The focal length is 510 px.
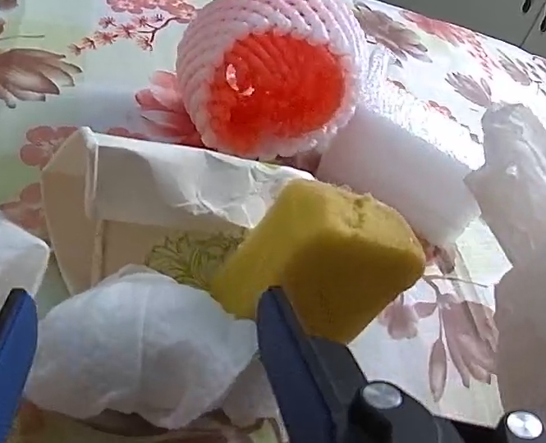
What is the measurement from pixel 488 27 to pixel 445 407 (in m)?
1.057

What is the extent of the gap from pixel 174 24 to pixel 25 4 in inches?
3.86

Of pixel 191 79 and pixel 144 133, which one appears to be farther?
pixel 144 133

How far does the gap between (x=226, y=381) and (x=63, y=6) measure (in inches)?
10.20

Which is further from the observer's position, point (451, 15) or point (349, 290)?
point (451, 15)

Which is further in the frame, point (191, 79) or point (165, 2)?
point (165, 2)

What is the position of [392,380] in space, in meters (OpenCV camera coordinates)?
(0.052, 0.066, 0.201)

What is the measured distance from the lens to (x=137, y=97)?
250 millimetres

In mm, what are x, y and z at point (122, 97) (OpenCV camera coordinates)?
(-76, -64, 246)

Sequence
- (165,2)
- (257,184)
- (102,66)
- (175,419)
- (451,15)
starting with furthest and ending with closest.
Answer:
(451,15) > (165,2) > (102,66) > (257,184) > (175,419)

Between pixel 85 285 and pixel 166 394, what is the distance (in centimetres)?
6.1

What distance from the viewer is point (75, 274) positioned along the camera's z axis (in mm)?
174

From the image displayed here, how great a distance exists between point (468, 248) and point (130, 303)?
0.669 feet

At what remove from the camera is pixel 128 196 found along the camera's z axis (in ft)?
0.486

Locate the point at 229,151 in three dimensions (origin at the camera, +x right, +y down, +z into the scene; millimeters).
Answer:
(-17, -27, 196)

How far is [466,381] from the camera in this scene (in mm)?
215

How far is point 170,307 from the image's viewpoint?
134 millimetres

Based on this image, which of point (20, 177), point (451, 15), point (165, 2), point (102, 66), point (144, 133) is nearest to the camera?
point (20, 177)

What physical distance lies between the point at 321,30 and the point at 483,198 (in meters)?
0.085

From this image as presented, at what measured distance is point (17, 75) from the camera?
22.8 centimetres

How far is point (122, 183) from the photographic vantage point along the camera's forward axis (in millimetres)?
145

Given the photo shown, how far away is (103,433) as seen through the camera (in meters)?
0.148

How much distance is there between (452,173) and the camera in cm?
22.2
